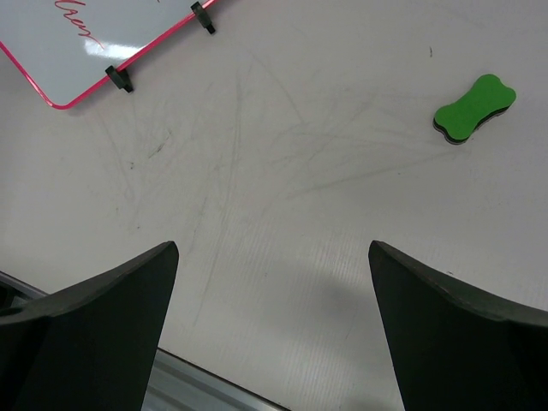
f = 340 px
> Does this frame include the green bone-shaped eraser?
Yep
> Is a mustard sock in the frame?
Nope
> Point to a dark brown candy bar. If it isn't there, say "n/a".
n/a
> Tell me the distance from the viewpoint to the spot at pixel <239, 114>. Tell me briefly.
Somewhere near 16.8 in.
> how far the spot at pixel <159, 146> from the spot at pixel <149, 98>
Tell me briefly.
Looks like 3.2 in.
